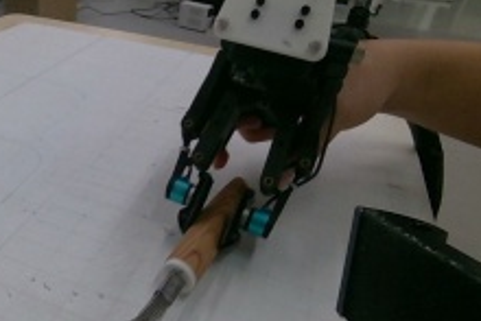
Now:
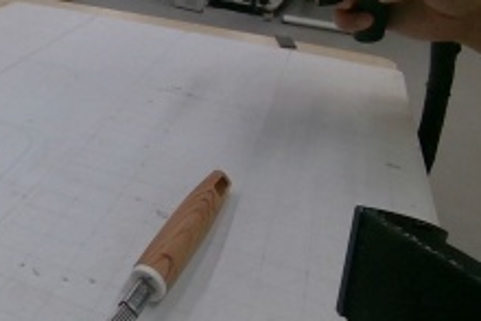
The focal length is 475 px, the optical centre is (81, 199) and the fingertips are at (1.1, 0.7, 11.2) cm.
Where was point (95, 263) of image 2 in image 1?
[104, 278]
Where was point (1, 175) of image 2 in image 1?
[11, 192]
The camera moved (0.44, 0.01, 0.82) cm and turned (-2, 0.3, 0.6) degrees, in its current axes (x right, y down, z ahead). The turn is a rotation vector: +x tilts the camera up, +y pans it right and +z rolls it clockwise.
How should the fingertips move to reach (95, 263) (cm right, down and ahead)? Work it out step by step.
Match in image 1: (104, 278)
Lens distortion: small
Corrected for the turn = (104, 278) rotated by (2, -0.3, -0.6) degrees = (102, 261)
Shift in x = 102 - 95 = 7 px, too small to triangulate
Estimated depth ≈ 25.8 cm
Right of the camera = (x - centre x) * depth / focal length = (95 - 81) * 25.8 / 475 = 0.8 cm
Down from the camera = (y - centre y) * depth / focal length = (263 - 199) * 25.8 / 475 = 3.5 cm
Offset = (right, down, depth) - fingertips = (0.8, 3.5, 25.8) - (1.1, 0.7, 11.2) = (-0.3, 2.8, 14.6) cm
Would closing now pinch that exact spot? no
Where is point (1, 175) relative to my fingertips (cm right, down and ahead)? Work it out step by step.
Match in image 1: (11, 192)
Lens distortion: small
Corrected for the turn = (11, 192) rotated by (2, -0.3, -0.6) degrees = (8, 176)
Shift in x = 8 - 1 = 7 px, too small to triangulate
Estimated depth ≈ 32.7 cm
Right of the camera = (x - centre x) * depth / focal length = (1 - 81) * 32.7 / 475 = -5.5 cm
Down from the camera = (y - centre y) * depth / focal length = (175 - 199) * 32.7 / 475 = -1.7 cm
Offset = (right, down, depth) - fingertips = (-5.5, -1.7, 32.7) - (1.1, 0.7, 11.2) = (-6.6, -2.4, 21.5) cm
Would closing now pinch that exact spot? no
